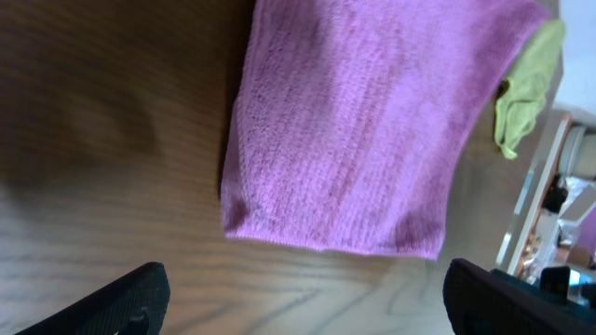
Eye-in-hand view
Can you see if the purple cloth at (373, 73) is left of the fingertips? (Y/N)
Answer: N
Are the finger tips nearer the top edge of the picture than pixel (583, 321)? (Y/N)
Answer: Y
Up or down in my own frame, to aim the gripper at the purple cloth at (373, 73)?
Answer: up
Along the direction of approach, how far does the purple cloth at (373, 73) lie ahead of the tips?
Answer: ~0.152 m
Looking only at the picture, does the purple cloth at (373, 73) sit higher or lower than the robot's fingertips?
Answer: higher
